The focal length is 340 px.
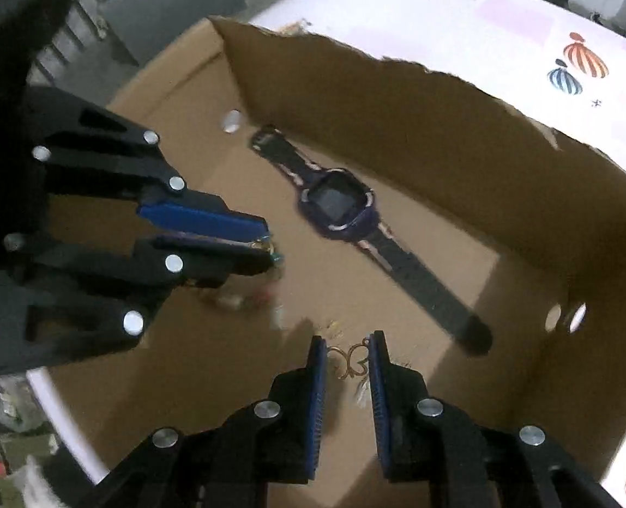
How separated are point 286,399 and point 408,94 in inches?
5.51

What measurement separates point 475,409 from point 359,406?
70 millimetres

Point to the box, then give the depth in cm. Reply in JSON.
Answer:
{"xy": [457, 133], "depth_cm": 14.3}

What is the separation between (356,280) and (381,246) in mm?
27

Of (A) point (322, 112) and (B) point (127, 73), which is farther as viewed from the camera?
(B) point (127, 73)

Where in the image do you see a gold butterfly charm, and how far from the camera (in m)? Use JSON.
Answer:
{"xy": [349, 358], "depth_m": 0.196}

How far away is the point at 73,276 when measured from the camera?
3.55 inches

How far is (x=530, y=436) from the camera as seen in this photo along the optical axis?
0.06 meters

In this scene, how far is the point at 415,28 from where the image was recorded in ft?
0.98

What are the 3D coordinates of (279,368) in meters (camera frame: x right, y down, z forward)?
(-0.022, 0.072, 0.203)

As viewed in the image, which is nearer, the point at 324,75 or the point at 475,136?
the point at 475,136

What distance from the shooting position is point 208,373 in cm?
21.0

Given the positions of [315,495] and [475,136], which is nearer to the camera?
[475,136]

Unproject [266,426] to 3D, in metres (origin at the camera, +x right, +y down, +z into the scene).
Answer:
(-0.013, 0.043, 0.077)

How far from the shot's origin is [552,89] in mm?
240

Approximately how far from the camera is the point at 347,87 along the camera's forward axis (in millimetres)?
167

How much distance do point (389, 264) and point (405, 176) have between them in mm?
57

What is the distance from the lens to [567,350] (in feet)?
0.45

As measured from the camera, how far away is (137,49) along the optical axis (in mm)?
1111
